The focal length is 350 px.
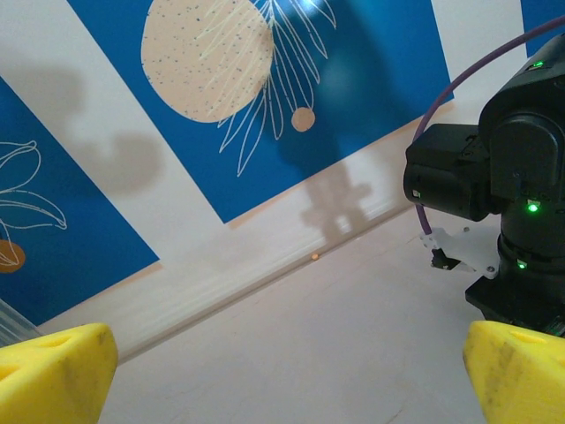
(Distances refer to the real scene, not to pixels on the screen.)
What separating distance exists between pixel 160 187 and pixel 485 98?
1.742 feet

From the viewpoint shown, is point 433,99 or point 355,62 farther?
point 433,99

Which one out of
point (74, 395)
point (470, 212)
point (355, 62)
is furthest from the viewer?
point (355, 62)

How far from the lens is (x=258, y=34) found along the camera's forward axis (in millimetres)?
457

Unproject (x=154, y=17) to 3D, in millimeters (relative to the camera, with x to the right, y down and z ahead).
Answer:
(-159, -242, 428)

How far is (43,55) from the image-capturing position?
16.68 inches

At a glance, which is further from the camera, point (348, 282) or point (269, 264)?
point (269, 264)

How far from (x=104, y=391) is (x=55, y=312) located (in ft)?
2.00

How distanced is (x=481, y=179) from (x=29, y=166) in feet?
1.79

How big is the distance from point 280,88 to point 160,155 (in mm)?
198

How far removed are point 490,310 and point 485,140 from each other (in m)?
0.15

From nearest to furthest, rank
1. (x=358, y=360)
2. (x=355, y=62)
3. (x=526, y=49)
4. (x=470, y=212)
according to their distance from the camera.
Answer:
(x=470, y=212)
(x=358, y=360)
(x=355, y=62)
(x=526, y=49)

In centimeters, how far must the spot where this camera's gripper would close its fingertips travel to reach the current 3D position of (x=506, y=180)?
17.7

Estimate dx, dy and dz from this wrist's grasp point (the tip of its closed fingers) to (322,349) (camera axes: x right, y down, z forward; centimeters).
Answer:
(4.9, 14.2, 35.2)

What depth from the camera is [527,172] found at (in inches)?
7.35

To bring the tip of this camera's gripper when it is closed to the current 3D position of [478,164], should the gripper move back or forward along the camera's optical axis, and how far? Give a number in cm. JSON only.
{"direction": "forward", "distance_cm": 14.0}

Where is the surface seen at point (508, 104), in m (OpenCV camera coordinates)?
(0.121, -0.057, 0.185)

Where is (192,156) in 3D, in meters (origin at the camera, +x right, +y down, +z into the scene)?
(-0.133, -0.081, 0.511)

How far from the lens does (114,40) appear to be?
43.0 centimetres

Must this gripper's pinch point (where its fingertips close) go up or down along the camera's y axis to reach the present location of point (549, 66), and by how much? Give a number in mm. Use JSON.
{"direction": "up", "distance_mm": 109}

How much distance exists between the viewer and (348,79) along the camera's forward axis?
19.76 inches

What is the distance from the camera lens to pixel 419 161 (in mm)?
274

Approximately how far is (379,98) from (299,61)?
13.4cm

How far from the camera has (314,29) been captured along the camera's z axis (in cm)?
46.6

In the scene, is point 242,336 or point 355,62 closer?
point 355,62

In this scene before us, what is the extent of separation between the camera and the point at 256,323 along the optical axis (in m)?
0.54

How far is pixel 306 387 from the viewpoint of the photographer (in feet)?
1.35
